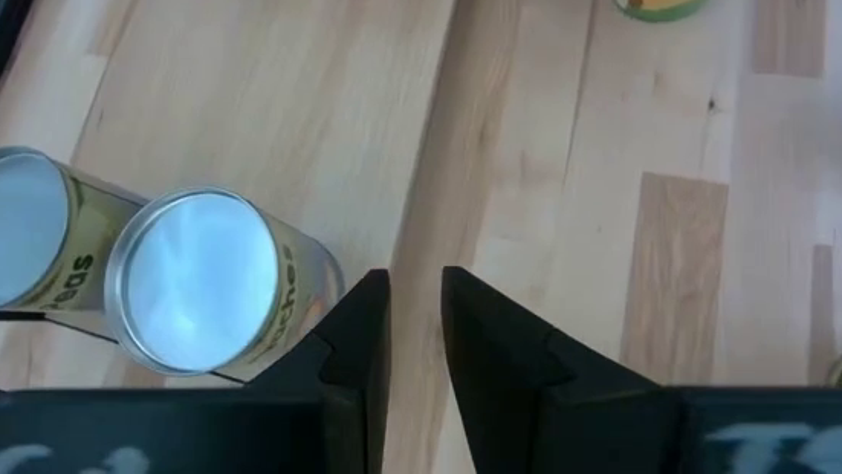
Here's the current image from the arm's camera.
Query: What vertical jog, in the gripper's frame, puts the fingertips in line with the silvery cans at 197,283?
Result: It's 3.3 cm down in the gripper's frame.
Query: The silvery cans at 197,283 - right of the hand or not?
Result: No.
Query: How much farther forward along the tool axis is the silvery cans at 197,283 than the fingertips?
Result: 6.1 cm in the pointing direction.
